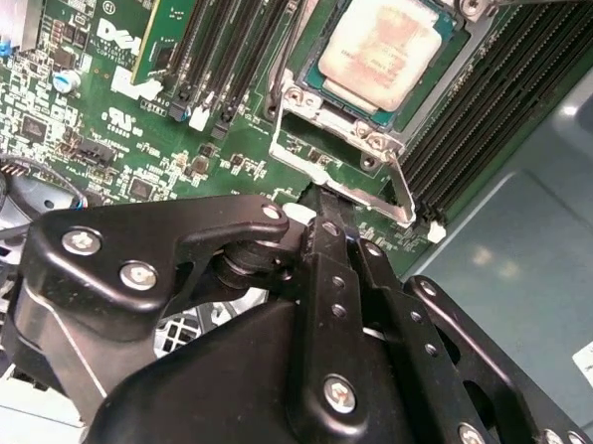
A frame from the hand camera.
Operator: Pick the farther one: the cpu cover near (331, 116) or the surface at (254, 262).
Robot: The cpu cover near (331, 116) is the farther one.
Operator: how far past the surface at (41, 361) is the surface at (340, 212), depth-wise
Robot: The gap is 7.5 centimeters.
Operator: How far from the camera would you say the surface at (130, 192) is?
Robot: Approximately 21.8 centimeters.
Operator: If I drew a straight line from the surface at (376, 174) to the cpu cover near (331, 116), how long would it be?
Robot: Roughly 4.2 centimeters in a straight line.
